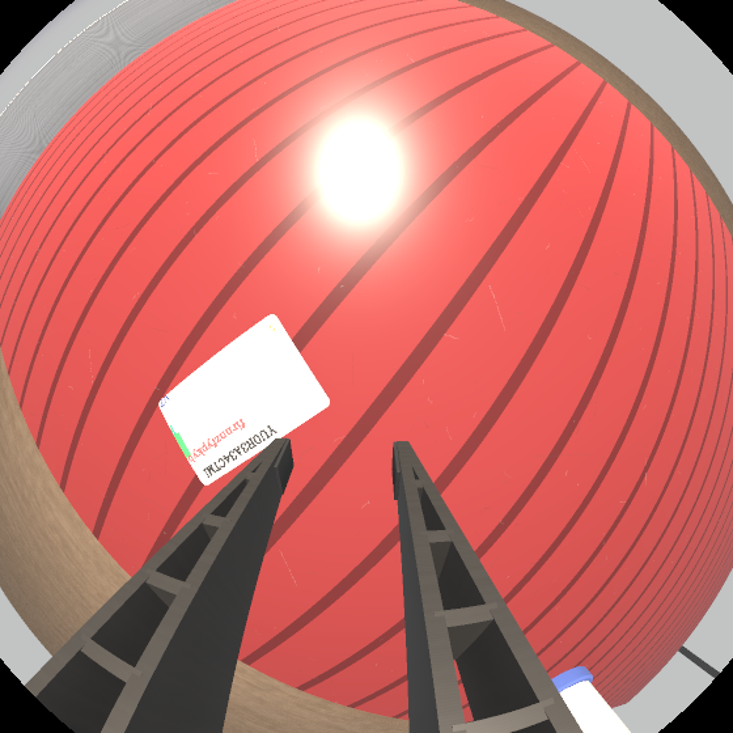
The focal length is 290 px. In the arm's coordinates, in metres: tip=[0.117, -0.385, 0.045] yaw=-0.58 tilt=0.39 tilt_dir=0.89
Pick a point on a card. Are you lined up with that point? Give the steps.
Card: pixel (242, 401)
Going straight down, the gripper lands at: (346, 435)
Gap right in the image ≈ -0.052 m
Gap up in the image ≈ 0.015 m
Image right, in the arm's axes = (cos(yaw), sin(yaw)) = (cos(-0.58), sin(-0.58)) = (0.836, -0.548)
Image up, in the arm's axes = (-sin(yaw), cos(yaw)) = (0.548, 0.836)
Move = gap right × image right + gap up × image up = -0.052 × (0.836, -0.548) + 0.015 × (0.548, 0.836) = (-0.035, 0.041) m
Goal = tip + move = (0.117, -0.385) + (-0.035, 0.041) = (0.082, -0.344) m
Distance to move = √((-0.035)² + 0.041²) = 0.054 m
Lined up (within 0.02 m)? 0.054 ≥ 0.02, so no
